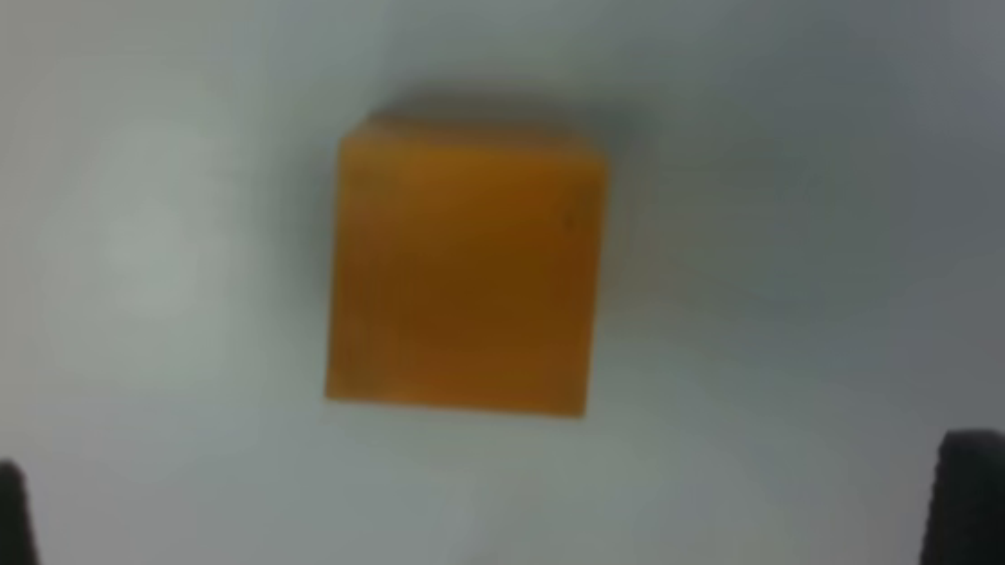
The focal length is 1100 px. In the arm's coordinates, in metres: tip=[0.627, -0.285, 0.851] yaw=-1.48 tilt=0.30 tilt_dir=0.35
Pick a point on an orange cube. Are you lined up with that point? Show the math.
Orange cube: pixel (464, 268)
Going straight down, the gripper lands at: (461, 385)
Error right in the image ~ 0.000 m
Error up in the image ~ 0.019 m
Image right, in the arm's axes = (cos(yaw), sin(yaw)) = (cos(-1.48), sin(-1.48)) = (0.091, -0.996)
Image up, in the arm's axes = (-sin(yaw), cos(yaw)) = (0.996, 0.091)
Move = error right * image right + error up * image up = 0.000 * (0.091, -0.996) + 0.019 * (0.996, 0.091) = (0.019, 0.002) m
New position = tip + move = (0.627, -0.285) + (0.019, 0.002) = (0.646, -0.283) m
Length of the move = sqrt(0.019**2 + 0.002**2) = 0.019 m
Lined up (within 0.02 m)? 0.019 < 0.02, so yes
